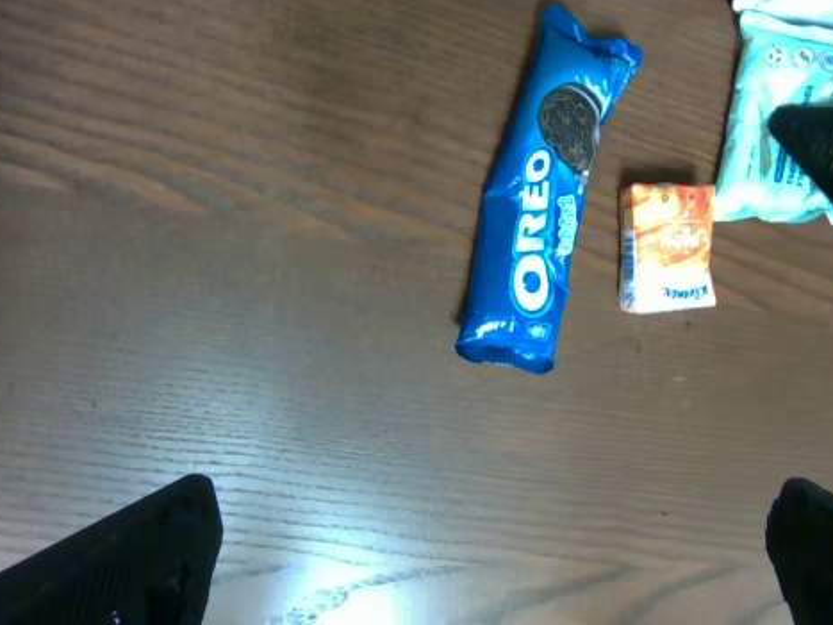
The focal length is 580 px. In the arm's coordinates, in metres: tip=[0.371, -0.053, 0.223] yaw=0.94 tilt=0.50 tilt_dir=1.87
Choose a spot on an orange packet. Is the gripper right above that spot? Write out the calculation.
Orange packet: at (668, 211)
Where the gripper would land: (357, 341)
Error right in the picture ≈ 0.170 m
Error up in the picture ≈ 0.074 m
Picture right, in the arm's axes = (cos(yaw), sin(yaw)) = (cos(0.94), sin(0.94)) = (0.590, 0.808)
Picture up, in the arm's axes = (-sin(yaw), cos(yaw)) = (-0.808, 0.590)
Move = error right × picture right + error up × picture up = 0.170 × (0.590, 0.808) + 0.074 × (-0.808, 0.590) = (0.041, 0.181) m
New position = tip + move = (0.371, -0.053) + (0.041, 0.181) = (0.412, 0.128) m
Length of the move = √(0.041² + 0.181²) = 0.186 m
Lined up (within 0.02 m)? 0.186 ≥ 0.02, so no
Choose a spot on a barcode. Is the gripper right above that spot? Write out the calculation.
Barcode: at (626, 234)
Where the gripper would land: (357, 341)
Error right in the picture ≈ 0.152 m
Error up in the picture ≈ 0.060 m
Picture right, in the arm's axes = (cos(yaw), sin(yaw)) = (cos(0.94), sin(0.94)) = (0.590, 0.808)
Picture up, in the arm's axes = (-sin(yaw), cos(yaw)) = (-0.808, 0.590)
Move = error right × picture right + error up × picture up = 0.152 × (0.590, 0.808) + 0.060 × (-0.808, 0.590) = (0.041, 0.158) m
New position = tip + move = (0.371, -0.053) + (0.041, 0.158) = (0.412, 0.105) m
Length of the move = √(0.041² + 0.158²) = 0.163 m
Lined up (within 0.02 m)? 0.163 ≥ 0.02, so no
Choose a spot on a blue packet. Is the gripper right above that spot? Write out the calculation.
Blue packet: at (584, 70)
Where the gripper would land: (357, 341)
Error right in the picture ≈ 0.116 m
Error up in the picture ≈ 0.147 m
Picture right, in the arm's axes = (cos(yaw), sin(yaw)) = (cos(0.94), sin(0.94)) = (0.590, 0.808)
Picture up, in the arm's axes = (-sin(yaw), cos(yaw)) = (-0.808, 0.590)
Move = error right × picture right + error up × picture up = 0.116 × (0.590, 0.808) + 0.147 × (-0.808, 0.590) = (-0.050, 0.180) m
New position = tip + move = (0.371, -0.053) + (-0.050, 0.180) = (0.321, 0.127) m
Length of the move = √((-0.050)² + 0.180²) = 0.187 m
Lined up (within 0.02 m)? 0.187 ≥ 0.02, so no
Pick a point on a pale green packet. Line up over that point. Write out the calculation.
Pale green packet: at (805, 63)
Where the gripper would land: (357, 341)
Error right in the picture ≈ 0.267 m
Error up in the picture ≈ 0.168 m
Picture right, in the arm's axes = (cos(yaw), sin(yaw)) = (cos(0.94), sin(0.94)) = (0.590, 0.808)
Picture up, in the arm's axes = (-sin(yaw), cos(yaw)) = (-0.808, 0.590)
Move = error right × picture right + error up × picture up = 0.267 × (0.590, 0.808) + 0.168 × (-0.808, 0.590) = (0.022, 0.315) m
New position = tip + move = (0.371, -0.053) + (0.022, 0.315) = (0.393, 0.262) m
Length of the move = √(0.022² + 0.315²) = 0.316 m
Lined up already (within 0.02 m)? 0.316 ≥ 0.02, so no
